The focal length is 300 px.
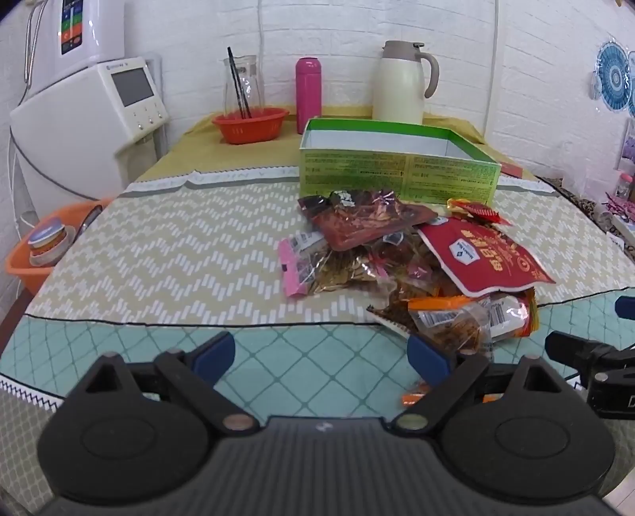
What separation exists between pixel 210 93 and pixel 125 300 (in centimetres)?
67.8

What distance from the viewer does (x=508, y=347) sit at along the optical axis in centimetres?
19.7

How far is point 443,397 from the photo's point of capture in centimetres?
6.9

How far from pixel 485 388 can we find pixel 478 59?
92.9 centimetres

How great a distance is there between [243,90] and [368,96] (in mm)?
341

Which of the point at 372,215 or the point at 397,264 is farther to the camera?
the point at 372,215

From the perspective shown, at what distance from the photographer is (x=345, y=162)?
352mm

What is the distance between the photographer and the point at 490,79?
0.665 metres

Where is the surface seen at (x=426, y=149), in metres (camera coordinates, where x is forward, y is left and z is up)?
(0.533, -0.197, 0.226)

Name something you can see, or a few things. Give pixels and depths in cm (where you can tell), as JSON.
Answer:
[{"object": "orange-edged clear packet", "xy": [448, 322]}, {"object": "glass jug", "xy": [245, 81]}, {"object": "dark brown packet", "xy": [368, 222], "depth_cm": 26.4}, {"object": "cream thermos jug", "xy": [401, 83], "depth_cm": 59.2}, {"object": "pink bottle", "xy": [308, 93], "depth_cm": 62.5}, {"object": "big red nut bag", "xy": [483, 258]}]

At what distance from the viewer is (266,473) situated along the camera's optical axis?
44 mm

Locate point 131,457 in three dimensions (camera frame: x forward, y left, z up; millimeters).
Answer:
(40, 39, -39)

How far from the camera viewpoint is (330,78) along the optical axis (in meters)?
0.678

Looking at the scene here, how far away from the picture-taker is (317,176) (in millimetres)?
366

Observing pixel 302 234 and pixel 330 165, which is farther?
pixel 330 165

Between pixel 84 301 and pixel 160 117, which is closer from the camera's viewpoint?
pixel 84 301

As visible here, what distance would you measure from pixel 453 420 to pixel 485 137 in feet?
3.169

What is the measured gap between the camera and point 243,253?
0.290 meters
